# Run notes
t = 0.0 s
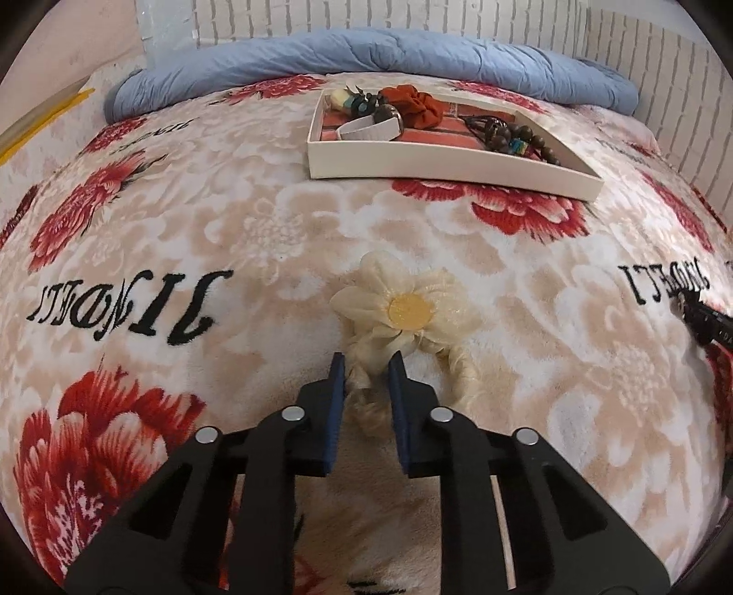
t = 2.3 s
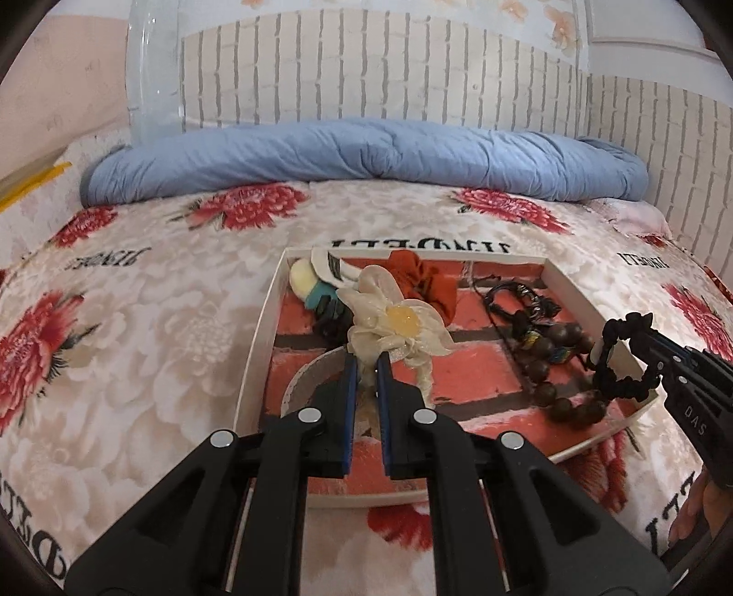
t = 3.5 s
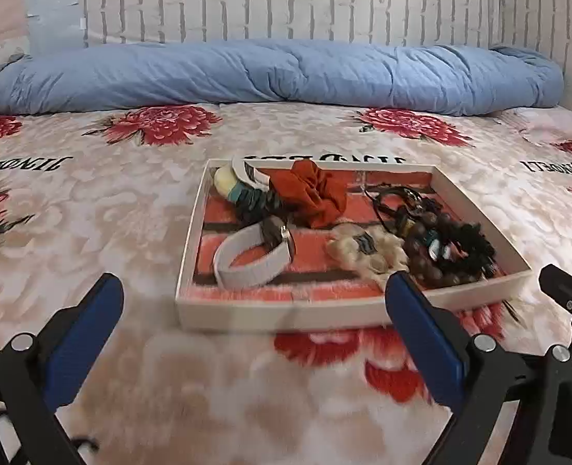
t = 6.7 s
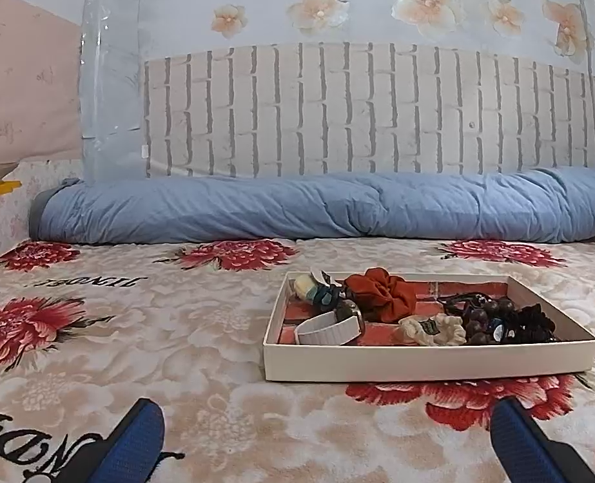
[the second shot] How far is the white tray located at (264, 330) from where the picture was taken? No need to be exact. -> Depth: 20 cm.
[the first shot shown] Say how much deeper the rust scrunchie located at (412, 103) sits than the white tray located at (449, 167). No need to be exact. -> Around 5 cm, I think.
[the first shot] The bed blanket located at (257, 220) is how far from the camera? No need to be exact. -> Maybe 20 cm.
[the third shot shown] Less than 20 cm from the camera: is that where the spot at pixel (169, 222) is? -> No.
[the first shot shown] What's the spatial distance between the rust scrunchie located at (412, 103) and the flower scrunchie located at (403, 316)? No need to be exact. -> That's roughly 28 cm.
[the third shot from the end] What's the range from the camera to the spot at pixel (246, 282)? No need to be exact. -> I'd say 30 cm.
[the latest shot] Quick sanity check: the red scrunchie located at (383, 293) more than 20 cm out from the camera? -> Yes.
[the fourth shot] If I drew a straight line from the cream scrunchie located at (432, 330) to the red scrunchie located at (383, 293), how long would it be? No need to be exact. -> approx 8 cm
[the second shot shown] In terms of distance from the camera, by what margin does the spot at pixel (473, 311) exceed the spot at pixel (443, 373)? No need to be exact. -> Just about 6 cm.
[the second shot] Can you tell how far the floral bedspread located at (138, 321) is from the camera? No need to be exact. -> 23 cm.
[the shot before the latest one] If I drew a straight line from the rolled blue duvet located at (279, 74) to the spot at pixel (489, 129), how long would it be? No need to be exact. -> Roughly 63 cm.
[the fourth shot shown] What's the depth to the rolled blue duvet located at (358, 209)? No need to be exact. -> Maybe 96 cm.
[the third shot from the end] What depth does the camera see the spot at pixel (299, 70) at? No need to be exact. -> The spot at pixel (299, 70) sits about 79 cm away.
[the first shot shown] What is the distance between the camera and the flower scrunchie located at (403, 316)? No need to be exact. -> Approximately 13 cm.
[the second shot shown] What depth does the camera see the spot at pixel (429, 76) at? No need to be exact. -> 84 cm, roughly.
